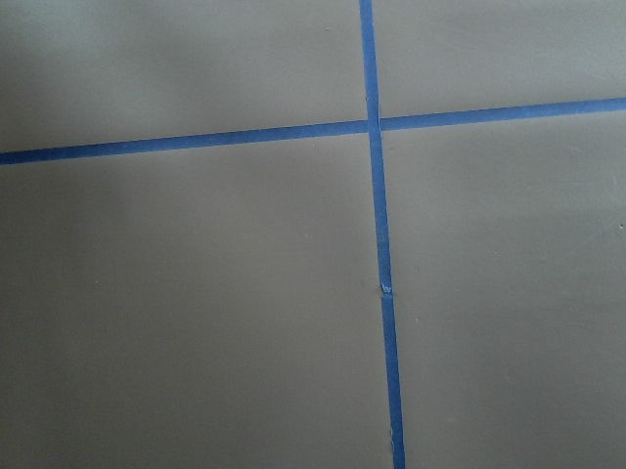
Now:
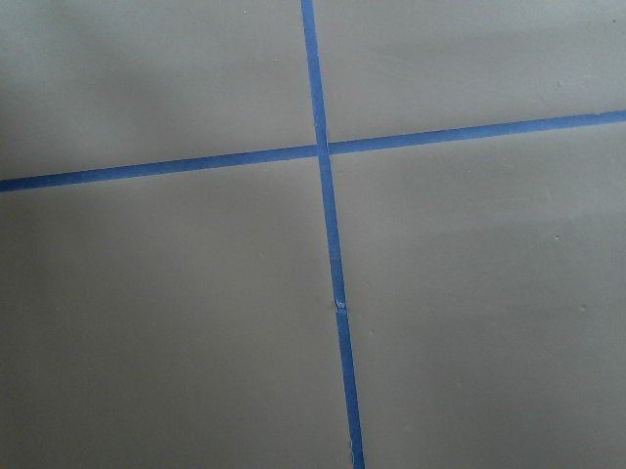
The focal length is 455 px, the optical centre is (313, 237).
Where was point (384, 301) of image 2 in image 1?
[433, 287]
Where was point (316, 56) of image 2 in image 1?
[370, 25]
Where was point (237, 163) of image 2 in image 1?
[283, 137]
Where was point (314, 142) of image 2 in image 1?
[365, 117]
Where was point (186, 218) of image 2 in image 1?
[229, 193]
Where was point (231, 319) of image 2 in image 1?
[272, 300]
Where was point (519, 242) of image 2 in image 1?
[580, 230]
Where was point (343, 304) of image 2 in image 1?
[389, 289]
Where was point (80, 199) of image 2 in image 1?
[122, 171]
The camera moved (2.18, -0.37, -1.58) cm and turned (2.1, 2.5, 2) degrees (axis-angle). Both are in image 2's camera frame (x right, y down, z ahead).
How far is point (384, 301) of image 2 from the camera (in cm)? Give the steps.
In image 1: (433, 287)
Lens distortion: small
With the camera's turn undone = (433, 287) rotated by (-2.1, -2.5, -2) degrees = (414, 299)
Disparity in x = 414 - 384 = 30 px
Pixels from centre = 414 - 313 = 101 px
Depth = (focal length * move right - pixels from centre * move ahead) / disparity = (455 * 2.18 - 101 * (-1.58)) / 30 = (991.9 - (-159.58)) / 30 = 1151.48 / 30 = 38.4 cm
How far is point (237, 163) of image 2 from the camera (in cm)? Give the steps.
In image 1: (283, 137)
Lens distortion: small
With the camera's turn undone = (283, 137) rotated by (-2.1, -2.5, -2) degrees = (260, 155)
Disparity in x = 260 - 237 = 23 px
Pixels from centre = 260 - 313 = -53 px
Depth = (focal length * move right - pixels from centre * move ahead) / disparity = (455 * 2.18 - (-53) * (-1.58)) / 23 = (991.9 - 83.74) / 23 = 908.16 / 23 = 39.5 cm
